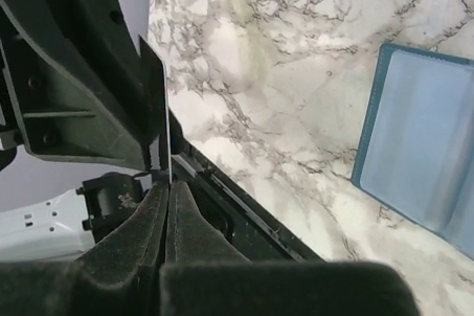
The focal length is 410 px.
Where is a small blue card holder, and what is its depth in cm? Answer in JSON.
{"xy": [438, 157], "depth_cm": 23.6}
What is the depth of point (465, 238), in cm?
22.2
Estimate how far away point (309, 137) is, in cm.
34.7
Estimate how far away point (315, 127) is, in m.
0.339
